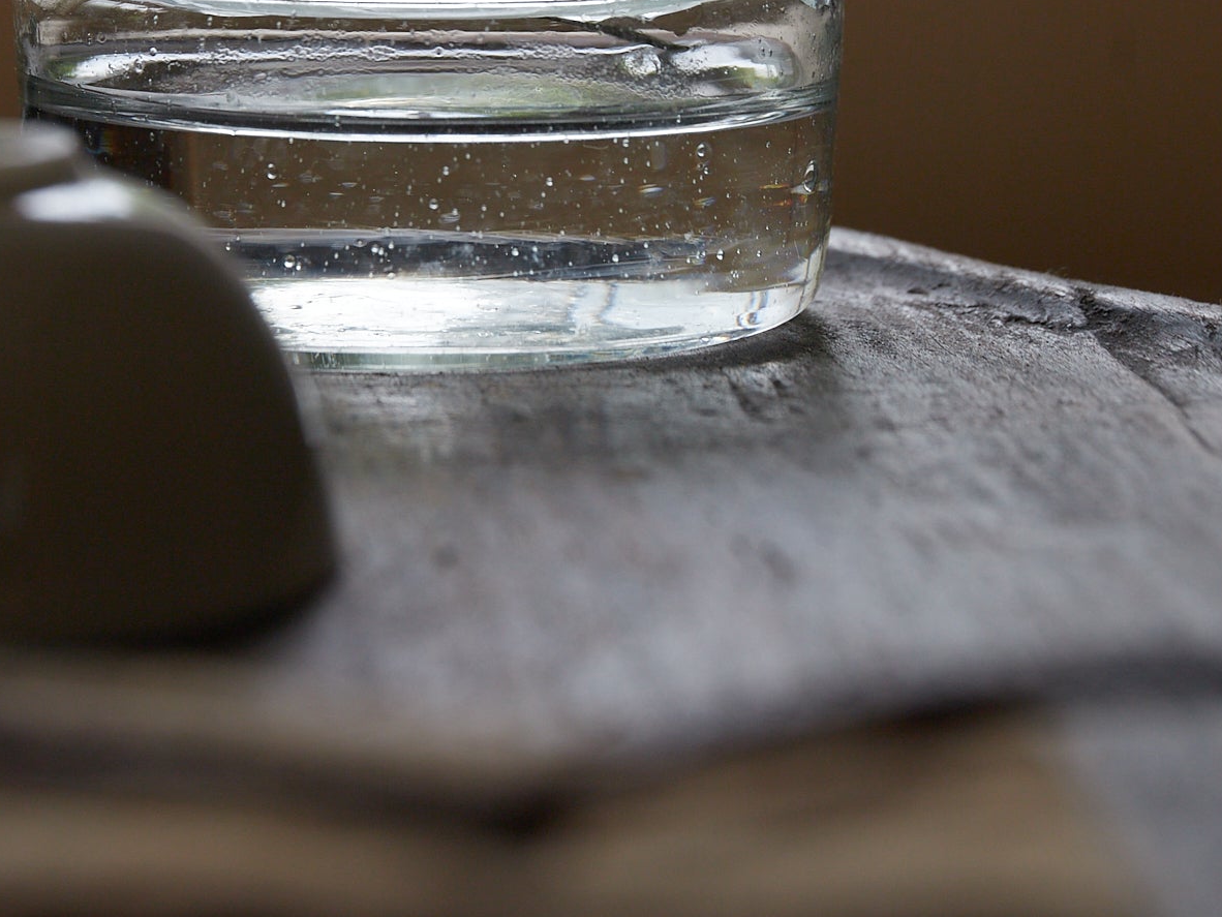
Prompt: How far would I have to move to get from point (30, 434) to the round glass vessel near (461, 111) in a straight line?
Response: 0.137 m

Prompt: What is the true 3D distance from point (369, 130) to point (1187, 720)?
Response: 0.187 m

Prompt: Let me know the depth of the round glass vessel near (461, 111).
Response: 0.656 m

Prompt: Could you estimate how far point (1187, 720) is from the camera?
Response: 0.512 m

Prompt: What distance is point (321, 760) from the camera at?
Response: 0.465 m

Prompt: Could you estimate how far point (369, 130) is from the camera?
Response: 0.658 m

